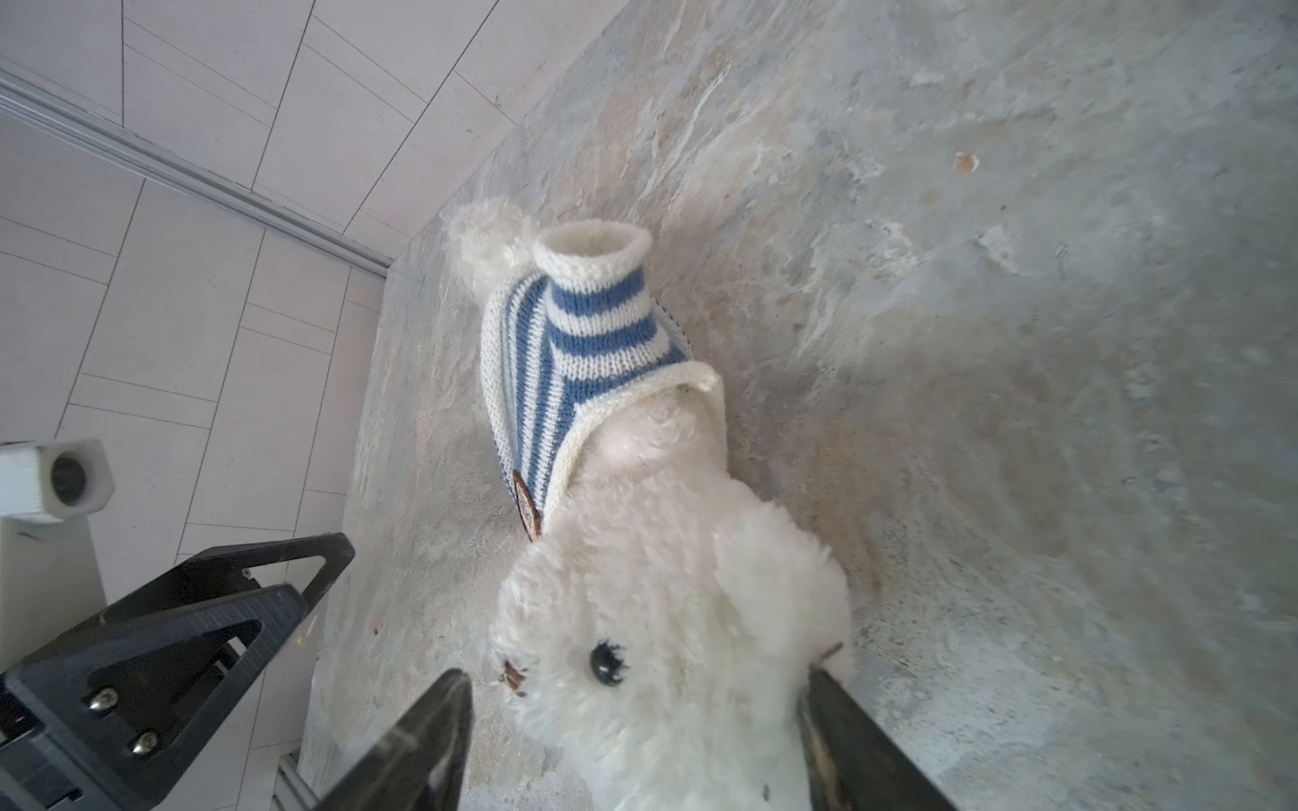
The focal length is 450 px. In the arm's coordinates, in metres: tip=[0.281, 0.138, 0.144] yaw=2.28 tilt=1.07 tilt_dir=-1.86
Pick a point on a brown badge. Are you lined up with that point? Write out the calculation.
Brown badge: at (524, 499)
Spot straight below the gripper: (664, 690)
Offset right in the picture ≈ -0.082 m
Offset up in the picture ≈ 0.057 m
Picture right, in the arm's axes = (cos(yaw), sin(yaw)) = (cos(2.28), sin(2.28)) = (-0.651, 0.759)
Picture up, in the arm's axes = (-sin(yaw), cos(yaw)) = (-0.759, -0.651)
Move = offset right * picture right + offset up * picture up = -0.082 * (-0.651, 0.759) + 0.057 * (-0.759, -0.651) = (0.010, -0.099) m
New position = tip + move = (0.281, 0.138) + (0.010, -0.099) = (0.291, 0.039) m
Distance to move = sqrt(0.010^2 + (-0.099)^2) = 0.100 m
Lined up (within 0.02 m)? 0.100 >= 0.02, so no
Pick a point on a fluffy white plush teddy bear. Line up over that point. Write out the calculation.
Fluffy white plush teddy bear: at (673, 601)
Spot straight below the gripper: (664, 690)
Offset right in the picture ≈ 0.001 m
Offset up in the picture ≈ 0.018 m
Picture right, in the arm's axes = (cos(yaw), sin(yaw)) = (cos(2.28), sin(2.28)) = (-0.651, 0.759)
Picture up, in the arm's axes = (-sin(yaw), cos(yaw)) = (-0.759, -0.651)
Move = offset right * picture right + offset up * picture up = 0.001 * (-0.651, 0.759) + 0.018 * (-0.759, -0.651) = (-0.014, -0.011) m
New position = tip + move = (0.281, 0.138) + (-0.014, -0.011) = (0.267, 0.127) m
Distance to move = sqrt((-0.014)^2 + (-0.011)^2) = 0.018 m
Lined up before the move (within 0.02 m)? 0.018 < 0.02, so yes
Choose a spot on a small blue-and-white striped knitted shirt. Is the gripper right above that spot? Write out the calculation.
Small blue-and-white striped knitted shirt: at (583, 345)
Spot straight below the gripper: (664, 690)
Offset right in the picture ≈ -0.030 m
Offset up in the picture ≈ 0.097 m
Picture right, in the arm's axes = (cos(yaw), sin(yaw)) = (cos(2.28), sin(2.28)) = (-0.651, 0.759)
Picture up, in the arm's axes = (-sin(yaw), cos(yaw)) = (-0.759, -0.651)
Move = offset right * picture right + offset up * picture up = -0.030 * (-0.651, 0.759) + 0.097 * (-0.759, -0.651) = (-0.054, -0.086) m
New position = tip + move = (0.281, 0.138) + (-0.054, -0.086) = (0.227, 0.052) m
Distance to move = sqrt((-0.054)^2 + (-0.086)^2) = 0.102 m
Lined up (within 0.02 m)? 0.102 >= 0.02, so no
